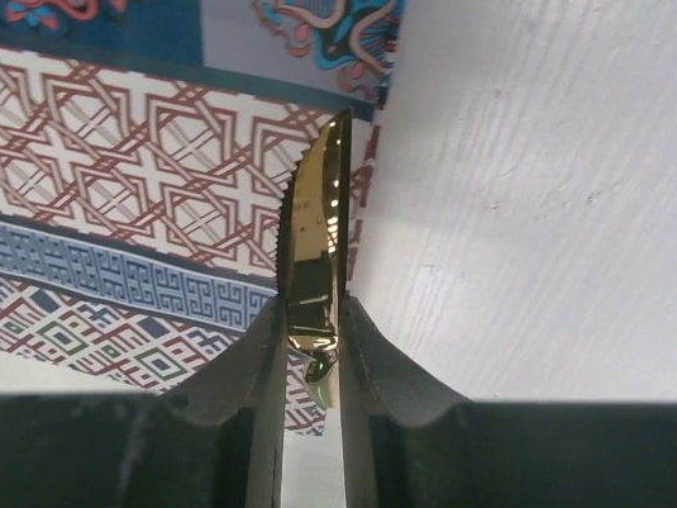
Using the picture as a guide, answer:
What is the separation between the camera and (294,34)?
13.8cm

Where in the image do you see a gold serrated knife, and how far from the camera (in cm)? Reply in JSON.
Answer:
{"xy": [315, 228], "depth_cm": 12.3}

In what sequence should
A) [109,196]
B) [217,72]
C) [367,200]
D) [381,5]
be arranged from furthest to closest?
[109,196], [367,200], [217,72], [381,5]

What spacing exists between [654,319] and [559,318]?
3.2 cm

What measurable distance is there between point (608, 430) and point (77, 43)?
17.6 cm

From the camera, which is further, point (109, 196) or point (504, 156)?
point (109, 196)

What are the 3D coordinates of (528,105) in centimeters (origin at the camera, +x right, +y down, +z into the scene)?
(5.4, -4.2, 14.0)

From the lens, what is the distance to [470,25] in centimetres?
12.9

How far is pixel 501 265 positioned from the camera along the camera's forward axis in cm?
18.2

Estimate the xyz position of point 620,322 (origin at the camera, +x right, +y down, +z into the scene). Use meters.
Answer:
(0.106, 0.026, 0.189)

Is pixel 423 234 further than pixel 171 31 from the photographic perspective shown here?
Yes

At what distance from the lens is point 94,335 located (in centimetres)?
27.7

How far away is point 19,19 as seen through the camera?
0.497 ft

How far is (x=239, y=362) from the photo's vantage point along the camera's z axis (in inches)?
3.61

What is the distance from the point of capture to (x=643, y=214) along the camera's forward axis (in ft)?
0.51

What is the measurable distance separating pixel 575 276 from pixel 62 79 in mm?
191

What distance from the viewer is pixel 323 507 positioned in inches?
15.28

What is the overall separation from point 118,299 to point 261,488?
8.17 inches
